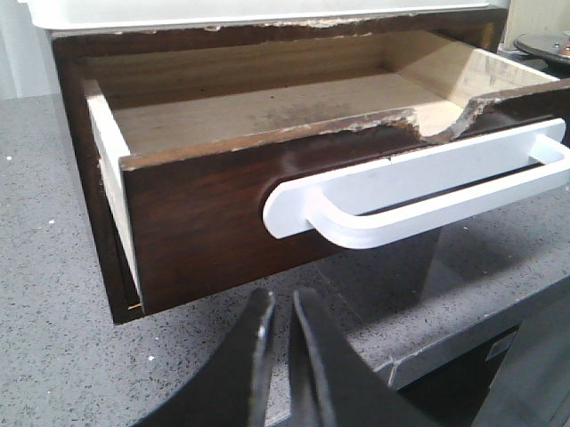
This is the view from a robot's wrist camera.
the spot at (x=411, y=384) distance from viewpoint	13.7 inches.
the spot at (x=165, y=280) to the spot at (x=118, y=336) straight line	6.9 inches.
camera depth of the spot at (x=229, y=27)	9.9 inches.
